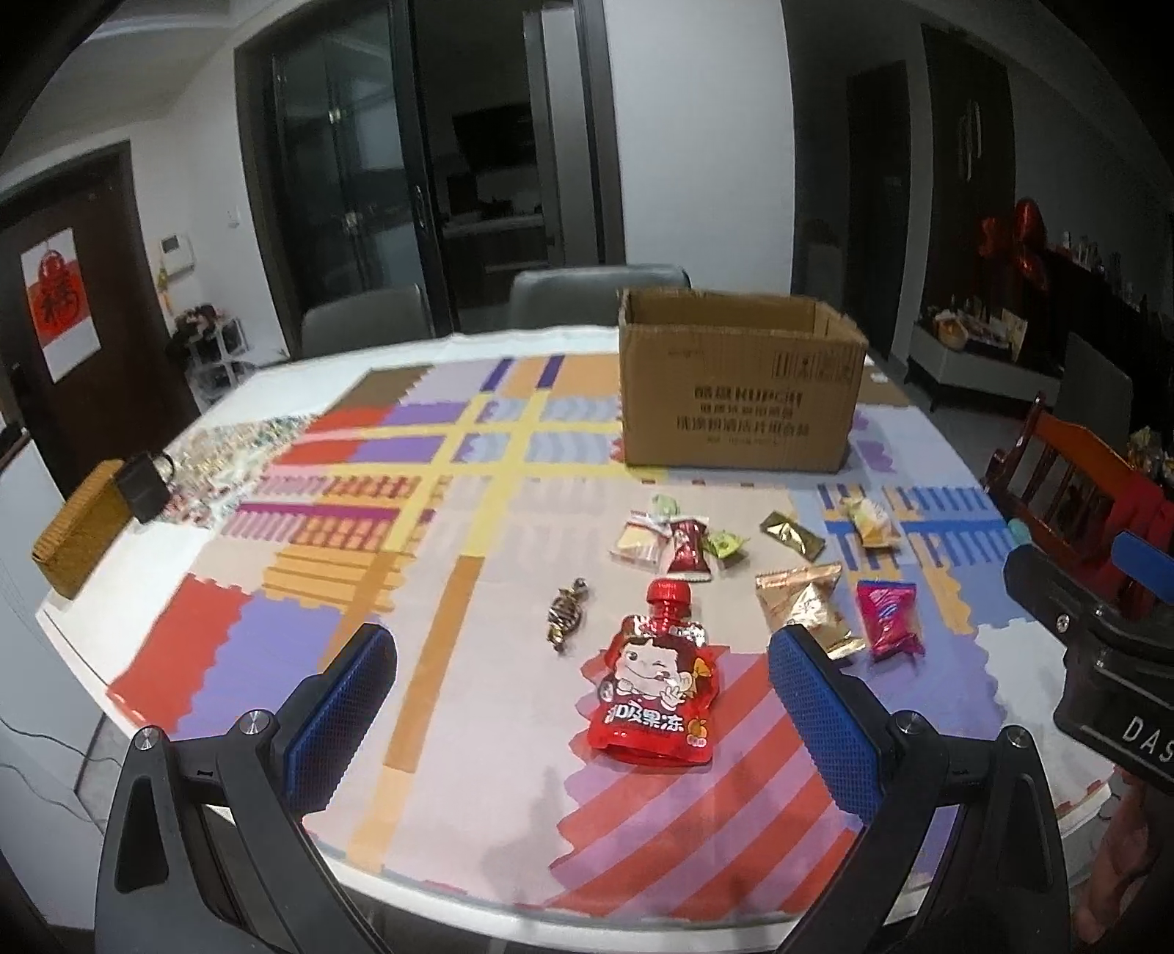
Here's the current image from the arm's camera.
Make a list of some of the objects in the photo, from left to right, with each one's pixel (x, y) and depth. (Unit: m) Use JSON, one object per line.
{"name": "gray chair", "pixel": [376, 318], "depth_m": 0.954}
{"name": "gray chair", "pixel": [540, 299], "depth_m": 0.849}
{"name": "brown wrapped candy", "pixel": [565, 613], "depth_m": 0.315}
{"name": "red jelly pouch", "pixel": [657, 692], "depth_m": 0.258}
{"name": "red candy packet", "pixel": [687, 561], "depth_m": 0.343}
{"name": "cardboard box", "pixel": [708, 379], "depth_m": 0.379}
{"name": "gold snack packet", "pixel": [785, 530], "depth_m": 0.363}
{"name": "gold snack packet", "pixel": [798, 596], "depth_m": 0.280}
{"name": "gold snack packet", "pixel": [875, 529], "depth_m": 0.330}
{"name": "red jelly pouch", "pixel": [887, 607], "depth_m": 0.268}
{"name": "woven basket", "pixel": [951, 333], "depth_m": 1.601}

